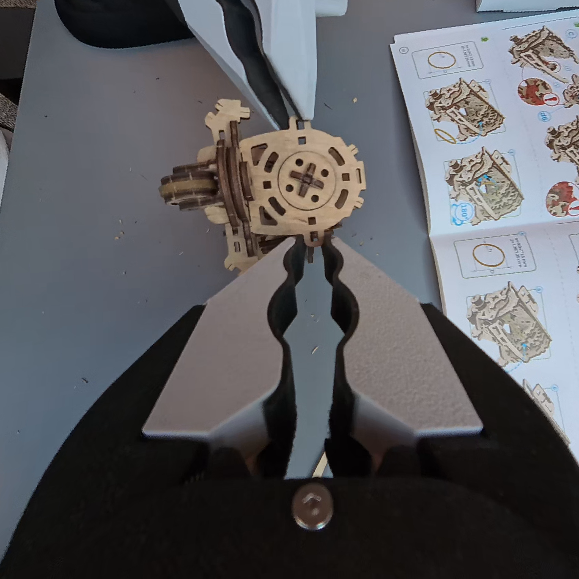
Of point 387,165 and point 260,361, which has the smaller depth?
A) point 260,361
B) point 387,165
A)
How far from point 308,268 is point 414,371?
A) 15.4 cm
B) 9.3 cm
A)
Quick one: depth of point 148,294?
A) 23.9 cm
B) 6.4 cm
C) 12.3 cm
A)
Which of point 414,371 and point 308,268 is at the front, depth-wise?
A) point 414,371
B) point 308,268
A)
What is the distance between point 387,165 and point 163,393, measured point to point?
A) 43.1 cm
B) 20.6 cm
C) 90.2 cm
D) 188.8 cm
B)
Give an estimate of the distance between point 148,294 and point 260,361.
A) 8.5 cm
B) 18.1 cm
B)
